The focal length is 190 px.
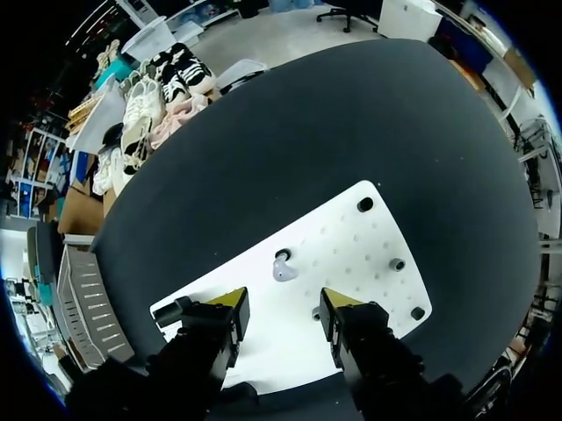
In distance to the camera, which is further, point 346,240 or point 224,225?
point 224,225

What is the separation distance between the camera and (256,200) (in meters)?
0.173

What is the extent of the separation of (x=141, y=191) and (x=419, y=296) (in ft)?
1.172

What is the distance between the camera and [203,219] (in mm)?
180

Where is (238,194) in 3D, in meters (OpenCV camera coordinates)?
(-0.046, -0.025, 0.176)

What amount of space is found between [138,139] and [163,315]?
546 millimetres

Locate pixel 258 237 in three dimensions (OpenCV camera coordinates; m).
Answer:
(-0.024, 0.016, 0.170)

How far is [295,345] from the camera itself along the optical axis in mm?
147

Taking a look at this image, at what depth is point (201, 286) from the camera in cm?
16.6

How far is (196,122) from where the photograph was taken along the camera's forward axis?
0.644 feet

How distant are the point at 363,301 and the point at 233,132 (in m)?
0.216

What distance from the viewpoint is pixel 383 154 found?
158 mm

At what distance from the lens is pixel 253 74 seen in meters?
0.814

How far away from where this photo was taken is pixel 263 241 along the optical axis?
0.526 ft

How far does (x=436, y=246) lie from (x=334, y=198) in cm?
12.3

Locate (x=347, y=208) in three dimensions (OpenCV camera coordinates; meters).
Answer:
(0.053, -0.010, 0.152)

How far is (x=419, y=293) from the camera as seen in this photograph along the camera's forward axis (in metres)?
0.134

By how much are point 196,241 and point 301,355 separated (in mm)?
159

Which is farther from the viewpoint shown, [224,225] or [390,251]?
[224,225]

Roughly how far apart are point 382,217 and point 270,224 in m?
0.102
